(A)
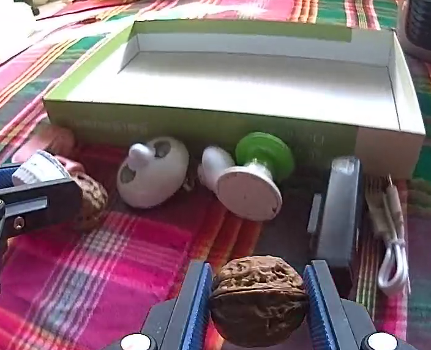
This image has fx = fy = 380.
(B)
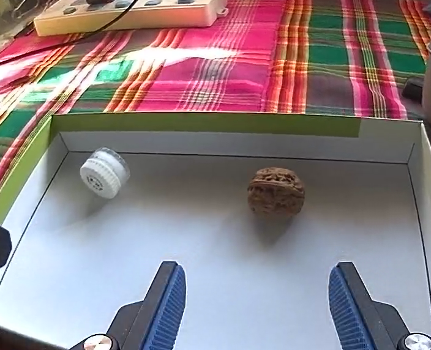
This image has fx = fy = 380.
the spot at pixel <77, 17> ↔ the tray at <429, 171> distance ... 42.3 centimetres
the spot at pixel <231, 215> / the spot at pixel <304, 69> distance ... 15.6 centimetres
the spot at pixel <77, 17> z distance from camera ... 41.8 centimetres
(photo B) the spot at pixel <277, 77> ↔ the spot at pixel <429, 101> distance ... 12.5 centimetres
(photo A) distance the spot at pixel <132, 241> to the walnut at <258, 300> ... 10.3 centimetres
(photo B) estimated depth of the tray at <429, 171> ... 17.4 centimetres
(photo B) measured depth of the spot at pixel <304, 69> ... 29.9 centimetres
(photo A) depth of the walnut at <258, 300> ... 10.2 centimetres
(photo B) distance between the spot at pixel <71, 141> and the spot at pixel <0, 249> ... 14.0 centimetres
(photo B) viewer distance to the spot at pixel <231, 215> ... 20.8 centimetres
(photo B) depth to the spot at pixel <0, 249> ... 12.9 centimetres
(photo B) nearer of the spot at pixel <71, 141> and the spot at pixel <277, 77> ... The spot at pixel <71, 141>
